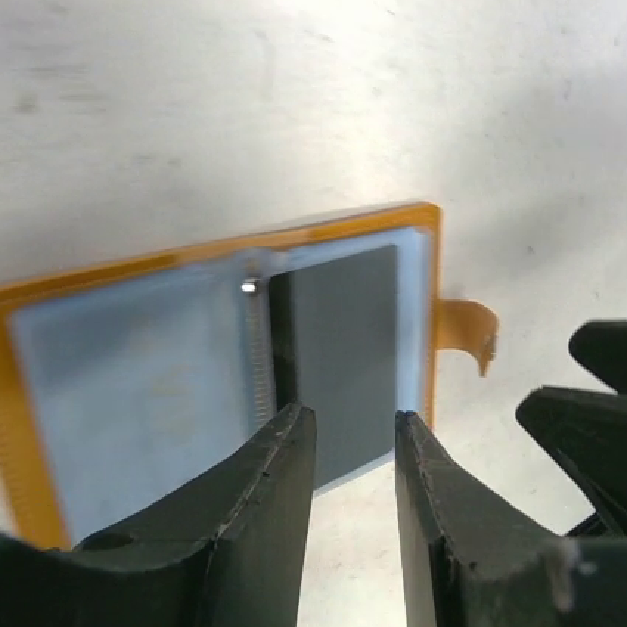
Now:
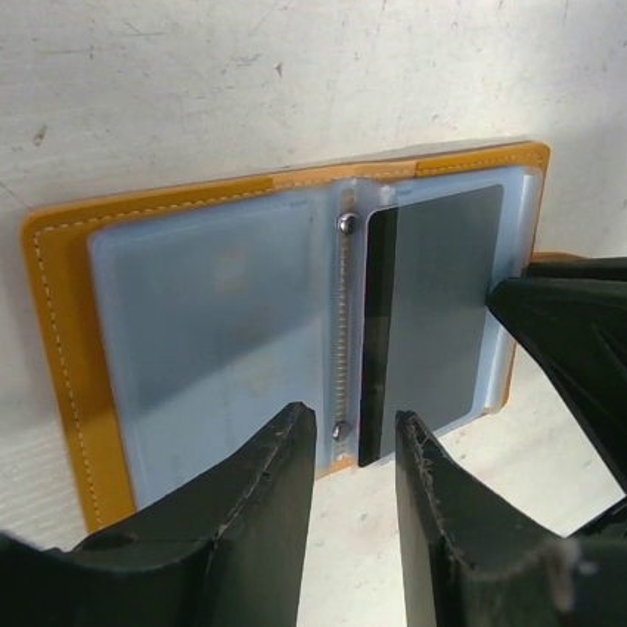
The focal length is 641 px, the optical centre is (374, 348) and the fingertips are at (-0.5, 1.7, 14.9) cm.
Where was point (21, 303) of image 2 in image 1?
out of view
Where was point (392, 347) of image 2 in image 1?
[302, 388]
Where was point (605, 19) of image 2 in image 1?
[481, 95]
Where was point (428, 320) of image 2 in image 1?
[336, 363]
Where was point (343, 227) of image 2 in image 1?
[248, 289]
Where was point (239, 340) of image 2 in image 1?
[157, 391]
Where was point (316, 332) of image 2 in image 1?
[229, 382]
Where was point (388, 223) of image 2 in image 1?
[288, 283]
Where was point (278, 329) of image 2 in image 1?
[193, 380]
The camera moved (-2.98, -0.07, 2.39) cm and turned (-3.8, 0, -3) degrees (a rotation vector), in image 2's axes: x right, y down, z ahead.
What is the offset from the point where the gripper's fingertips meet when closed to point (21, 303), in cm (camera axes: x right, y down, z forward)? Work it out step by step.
Same point in image 1: out of view, so can't triangulate
Estimated depth ~ 13.7 cm
Right of the camera = (x - centre x) * depth / focal length = (21 - 374) * 13.7 / 641 = -7.5 cm
Down from the camera = (y - centre y) * depth / focal length = (303 - 348) * 13.7 / 641 = -1.0 cm
From the fingertips = (right, down, depth) - fingertips = (-7.5, -1.0, 13.7) - (-0.5, 1.7, 14.9) = (-7.0, -2.7, -1.2) cm
Between the fingers? no
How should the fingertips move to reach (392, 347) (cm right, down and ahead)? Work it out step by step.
Same point in image 1: (302, 388)
Lens distortion: small
Corrected for the turn = (302, 388) rotated by (3.8, 0, 3) degrees = (301, 342)
Shift in x = 301 - 392 = -91 px
Pixels from centre = 301 - 374 = -73 px
Depth = (focal length * move right - pixels from centre * move ahead) / shift = (641 * (-2.98) - (-73) * 2.39) / (-91) = (-1910.18 - (-174.47)) / (-91) = -1735.71 / (-91) = 19.1 cm
Right of the camera = (x - centre x) * depth / focal length = (392 - 374) * 19.1 / 641 = 0.5 cm
Down from the camera = (y - centre y) * depth / focal length = (347 - 348) * 19.1 / 641 = 0.0 cm
From the fingertips = (right, down, depth) - fingertips = (0.5, 0.0, 19.1) - (-0.5, 1.7, 14.9) = (1.0, -1.7, 4.2) cm
Between the fingers? no
